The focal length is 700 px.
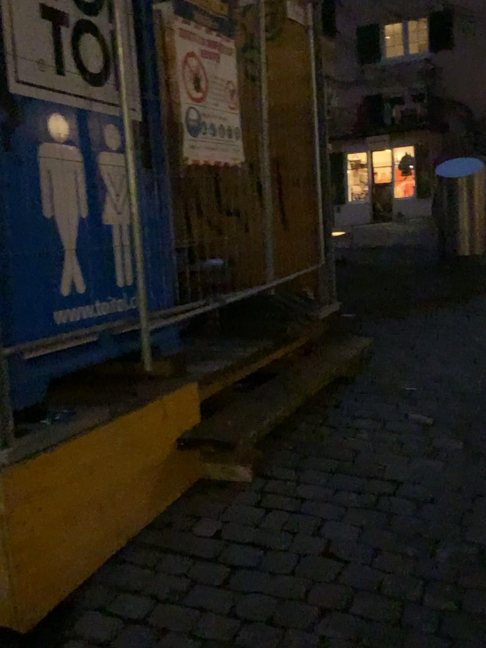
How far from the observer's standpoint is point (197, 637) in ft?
6.68

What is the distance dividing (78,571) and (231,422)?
93cm

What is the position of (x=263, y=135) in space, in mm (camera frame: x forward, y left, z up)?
(3877, -117, 1052)

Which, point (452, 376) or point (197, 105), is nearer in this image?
point (197, 105)

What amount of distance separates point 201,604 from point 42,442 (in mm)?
701

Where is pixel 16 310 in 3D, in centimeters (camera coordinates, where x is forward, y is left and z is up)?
(225, 72, 4)

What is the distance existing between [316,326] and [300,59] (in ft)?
5.52

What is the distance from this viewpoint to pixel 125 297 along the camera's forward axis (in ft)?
9.25

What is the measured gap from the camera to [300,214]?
14.8 ft

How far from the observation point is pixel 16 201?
2.24 metres

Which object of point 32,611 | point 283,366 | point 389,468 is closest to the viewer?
point 32,611

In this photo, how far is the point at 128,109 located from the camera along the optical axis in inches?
110

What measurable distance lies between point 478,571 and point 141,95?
2188 millimetres

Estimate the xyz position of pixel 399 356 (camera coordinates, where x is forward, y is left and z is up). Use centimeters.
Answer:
(447, -100, -21)

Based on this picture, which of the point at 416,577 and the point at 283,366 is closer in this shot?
the point at 416,577

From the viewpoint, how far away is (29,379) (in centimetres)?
230

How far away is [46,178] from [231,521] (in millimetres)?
1422

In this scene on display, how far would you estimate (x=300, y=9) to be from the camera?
4.26m

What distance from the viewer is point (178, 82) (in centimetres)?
300

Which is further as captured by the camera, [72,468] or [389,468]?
[389,468]

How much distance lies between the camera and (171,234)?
3.03 metres

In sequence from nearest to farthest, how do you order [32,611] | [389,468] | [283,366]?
[32,611], [389,468], [283,366]

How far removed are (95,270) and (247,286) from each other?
1.23m
